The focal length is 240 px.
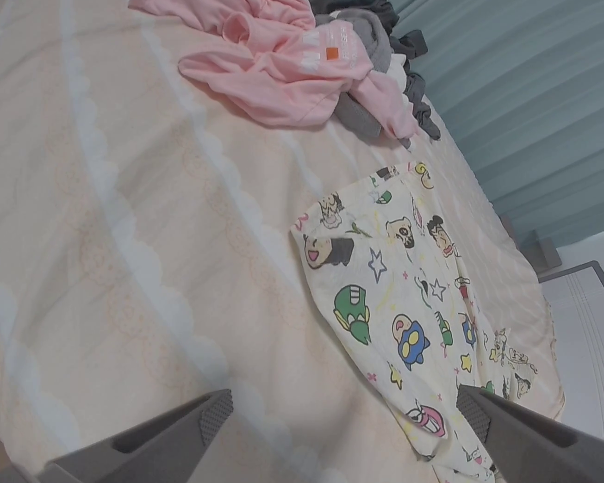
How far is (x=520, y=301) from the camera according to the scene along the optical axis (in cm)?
50.0

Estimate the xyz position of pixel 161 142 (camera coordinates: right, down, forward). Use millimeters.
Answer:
(-93, -66, 146)

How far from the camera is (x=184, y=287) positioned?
12.1 centimetres

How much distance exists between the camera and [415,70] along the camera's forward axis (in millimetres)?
1141

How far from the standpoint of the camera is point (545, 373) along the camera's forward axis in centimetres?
32.6

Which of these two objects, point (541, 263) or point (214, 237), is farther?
point (541, 263)

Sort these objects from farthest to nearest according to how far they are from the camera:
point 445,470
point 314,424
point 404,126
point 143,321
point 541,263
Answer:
point 541,263 → point 404,126 → point 445,470 → point 314,424 → point 143,321

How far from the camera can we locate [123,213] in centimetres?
11.7

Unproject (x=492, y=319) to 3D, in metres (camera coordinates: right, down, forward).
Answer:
(0.369, 0.145, 0.361)

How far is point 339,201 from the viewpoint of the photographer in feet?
0.719

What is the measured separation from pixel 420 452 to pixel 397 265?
174mm

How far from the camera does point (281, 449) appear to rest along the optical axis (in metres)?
0.106

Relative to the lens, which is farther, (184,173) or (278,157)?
(278,157)

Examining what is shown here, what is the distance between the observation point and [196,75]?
0.178m

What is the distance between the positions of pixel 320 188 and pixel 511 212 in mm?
1664

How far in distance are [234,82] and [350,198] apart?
146 mm

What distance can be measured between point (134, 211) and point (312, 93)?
201 mm

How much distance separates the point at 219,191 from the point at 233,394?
12.2 cm

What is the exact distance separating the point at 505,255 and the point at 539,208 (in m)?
1.025

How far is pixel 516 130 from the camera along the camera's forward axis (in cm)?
96.4

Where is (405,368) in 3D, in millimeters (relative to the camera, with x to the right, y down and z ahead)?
(89, 110, 178)

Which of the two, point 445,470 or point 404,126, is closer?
point 445,470

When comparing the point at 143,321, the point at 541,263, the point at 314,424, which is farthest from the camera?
the point at 541,263
